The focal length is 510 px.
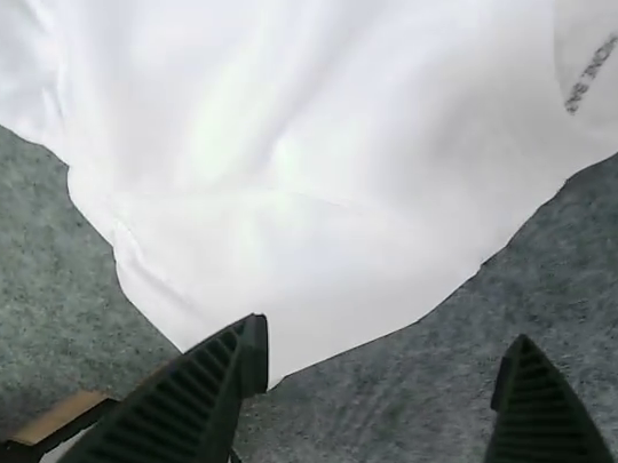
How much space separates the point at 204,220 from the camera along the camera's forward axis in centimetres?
20.0

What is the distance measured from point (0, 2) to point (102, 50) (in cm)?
3.4

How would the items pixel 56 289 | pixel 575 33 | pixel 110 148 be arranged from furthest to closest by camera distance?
pixel 56 289 > pixel 110 148 > pixel 575 33

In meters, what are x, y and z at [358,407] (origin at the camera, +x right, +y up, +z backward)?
(0.023, -0.083, -0.240)

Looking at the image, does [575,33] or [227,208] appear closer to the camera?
[575,33]

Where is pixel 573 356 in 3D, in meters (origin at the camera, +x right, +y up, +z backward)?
(0.114, -0.054, -0.223)

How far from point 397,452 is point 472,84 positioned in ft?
0.57

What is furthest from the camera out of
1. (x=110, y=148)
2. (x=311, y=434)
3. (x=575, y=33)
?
(x=311, y=434)

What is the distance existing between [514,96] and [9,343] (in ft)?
0.76

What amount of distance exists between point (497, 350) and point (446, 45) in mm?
129

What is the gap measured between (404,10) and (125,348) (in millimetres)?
178

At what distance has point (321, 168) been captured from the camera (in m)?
0.19

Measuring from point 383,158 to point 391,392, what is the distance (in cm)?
11.2

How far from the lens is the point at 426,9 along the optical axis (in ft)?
0.54

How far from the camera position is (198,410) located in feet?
0.32

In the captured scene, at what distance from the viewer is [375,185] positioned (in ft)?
0.63

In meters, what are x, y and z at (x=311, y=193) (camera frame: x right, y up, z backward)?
(0.001, 0.014, -0.194)

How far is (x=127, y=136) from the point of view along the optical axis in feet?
0.61

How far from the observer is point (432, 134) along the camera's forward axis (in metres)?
0.18

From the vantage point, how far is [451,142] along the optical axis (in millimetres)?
184

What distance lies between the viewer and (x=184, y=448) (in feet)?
0.29

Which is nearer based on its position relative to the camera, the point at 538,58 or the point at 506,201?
the point at 538,58

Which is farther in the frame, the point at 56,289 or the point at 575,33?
the point at 56,289
